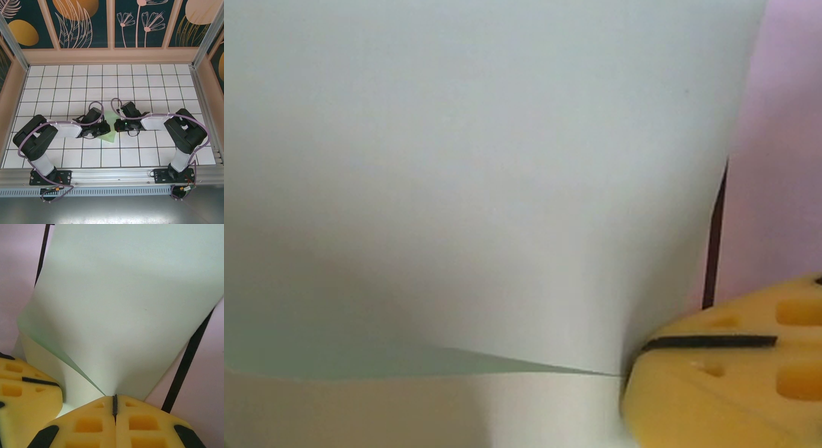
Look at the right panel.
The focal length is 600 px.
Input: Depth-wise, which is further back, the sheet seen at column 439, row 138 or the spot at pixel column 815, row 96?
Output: spot at pixel column 815, row 96
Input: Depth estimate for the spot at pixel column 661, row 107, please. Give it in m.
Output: 0.109
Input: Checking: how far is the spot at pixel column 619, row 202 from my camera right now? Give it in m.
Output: 0.105
